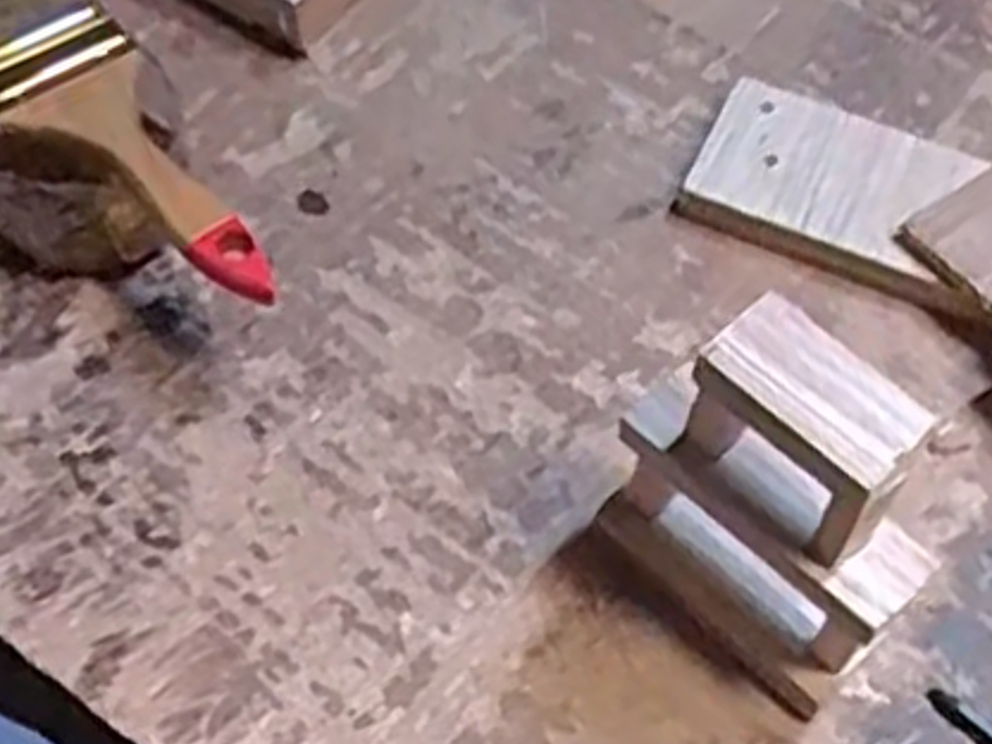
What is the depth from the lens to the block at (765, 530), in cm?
48.6
